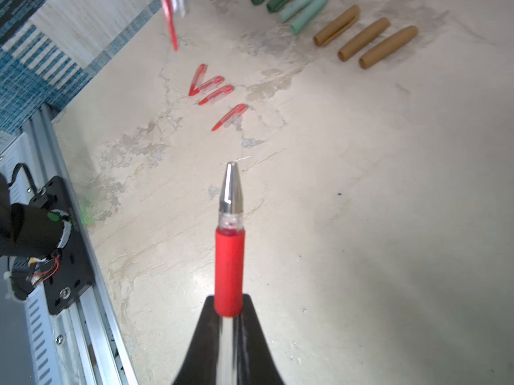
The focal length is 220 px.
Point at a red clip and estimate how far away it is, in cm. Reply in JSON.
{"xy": [238, 109], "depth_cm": 29.1}
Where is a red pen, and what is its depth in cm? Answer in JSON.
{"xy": [225, 89], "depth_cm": 31.0}
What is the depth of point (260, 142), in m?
0.27
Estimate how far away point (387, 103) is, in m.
0.23
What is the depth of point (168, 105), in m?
0.34
